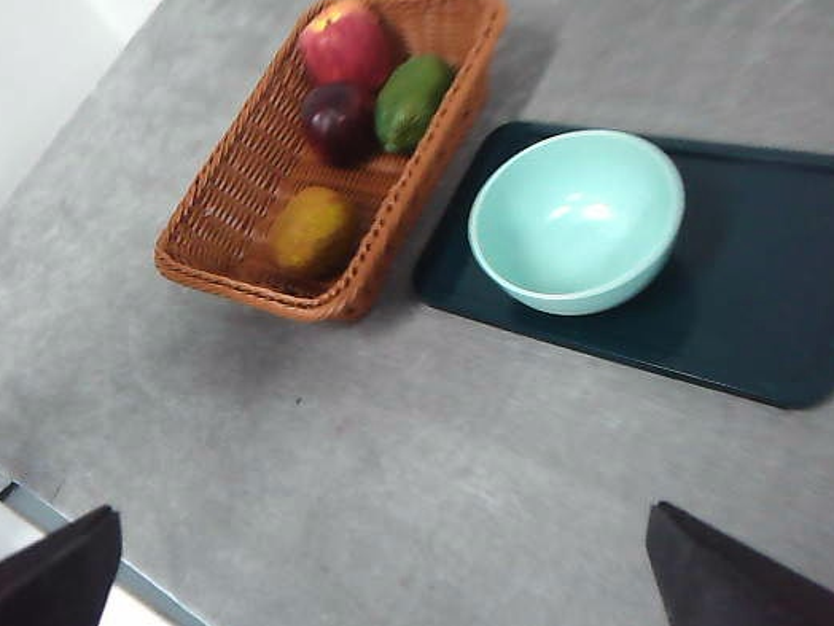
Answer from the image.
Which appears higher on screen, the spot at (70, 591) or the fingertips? The fingertips are higher in the photo.
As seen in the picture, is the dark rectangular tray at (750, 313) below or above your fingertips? The dark rectangular tray at (750, 313) appears above the fingertips in the picture.
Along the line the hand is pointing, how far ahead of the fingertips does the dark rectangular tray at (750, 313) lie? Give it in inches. The dark rectangular tray at (750, 313) is 11 inches ahead.
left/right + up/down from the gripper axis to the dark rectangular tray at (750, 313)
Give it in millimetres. To line the gripper up with the dark rectangular tray at (750, 313) in its own frame, it should move 207 millimetres right and 54 millimetres down.
